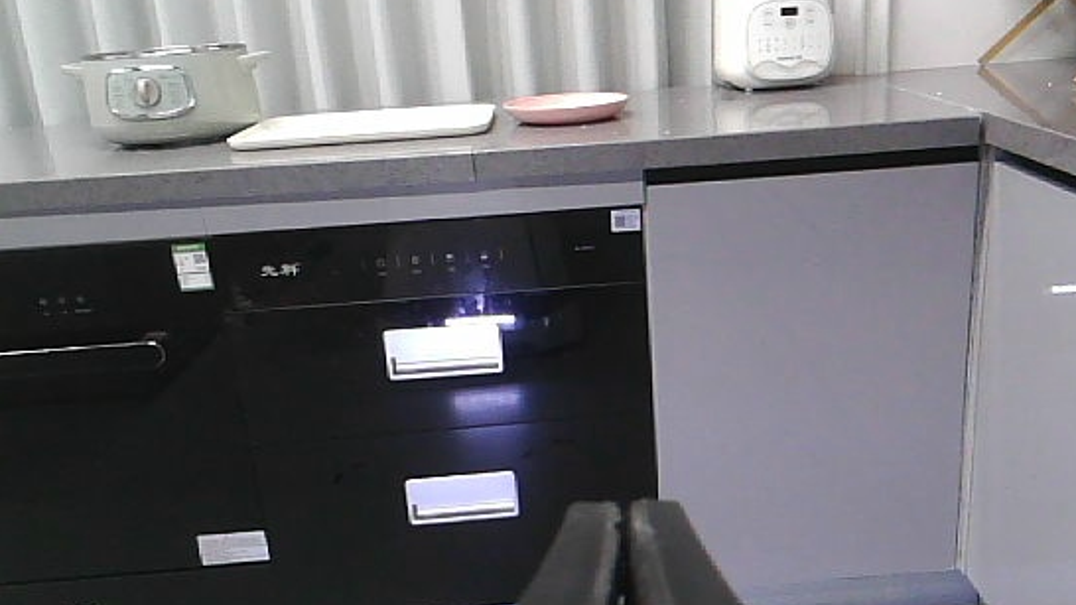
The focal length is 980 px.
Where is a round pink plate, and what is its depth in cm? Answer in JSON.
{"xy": [572, 105], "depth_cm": 153.4}
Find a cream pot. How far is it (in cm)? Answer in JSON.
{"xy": [178, 93], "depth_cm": 142.5}
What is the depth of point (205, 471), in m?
1.43
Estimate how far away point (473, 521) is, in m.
1.49
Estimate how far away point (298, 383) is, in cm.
138.9
